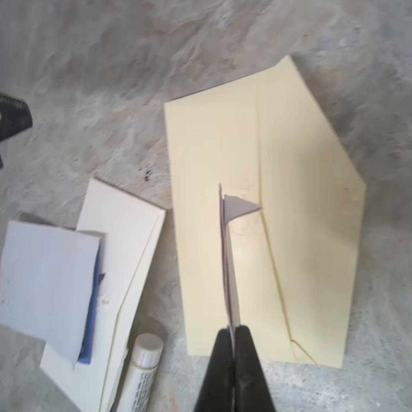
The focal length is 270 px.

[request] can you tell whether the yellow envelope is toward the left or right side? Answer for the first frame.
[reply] right
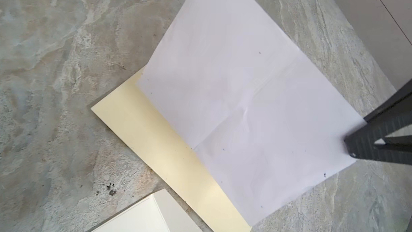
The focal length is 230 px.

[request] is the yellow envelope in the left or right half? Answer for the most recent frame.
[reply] left
